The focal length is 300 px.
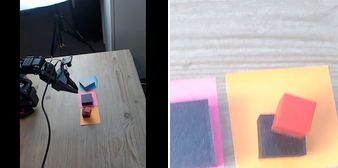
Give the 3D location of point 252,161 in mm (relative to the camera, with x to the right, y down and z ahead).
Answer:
(-1, 80, 305)

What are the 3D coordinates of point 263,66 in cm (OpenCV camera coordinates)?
(1.1, -2.0, 34.1)

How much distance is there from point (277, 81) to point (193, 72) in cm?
9.6

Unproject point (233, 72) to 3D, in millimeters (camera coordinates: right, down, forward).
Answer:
(-23, -13, 337)

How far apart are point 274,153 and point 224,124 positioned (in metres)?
0.064

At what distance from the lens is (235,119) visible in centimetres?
32.1

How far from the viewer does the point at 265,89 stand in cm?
33.6

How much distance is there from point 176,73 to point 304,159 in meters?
0.169

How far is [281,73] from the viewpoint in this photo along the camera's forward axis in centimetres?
34.3

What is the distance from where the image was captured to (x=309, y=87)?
340 mm

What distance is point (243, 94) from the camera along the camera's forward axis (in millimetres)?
333

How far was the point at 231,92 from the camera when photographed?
0.333m

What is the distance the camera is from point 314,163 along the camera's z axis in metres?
0.305

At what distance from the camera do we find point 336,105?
0.332 m

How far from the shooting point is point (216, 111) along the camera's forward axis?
32.2 centimetres
